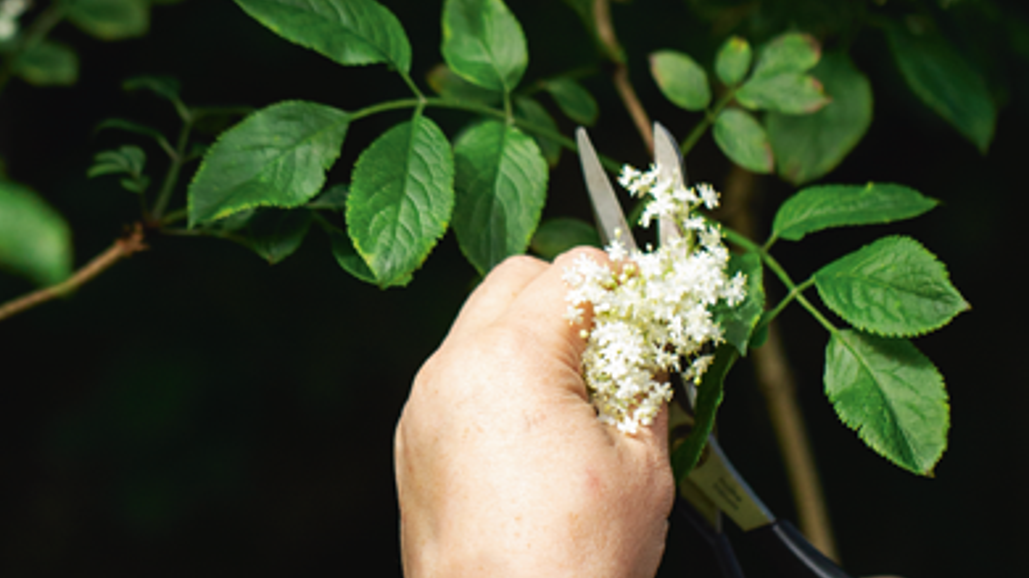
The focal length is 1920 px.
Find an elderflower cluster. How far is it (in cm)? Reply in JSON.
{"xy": [653, 304], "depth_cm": 45.4}
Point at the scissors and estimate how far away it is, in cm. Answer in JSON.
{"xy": [779, 550], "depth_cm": 51.4}
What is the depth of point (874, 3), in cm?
60.8
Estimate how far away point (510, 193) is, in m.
0.478
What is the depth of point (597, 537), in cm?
44.8
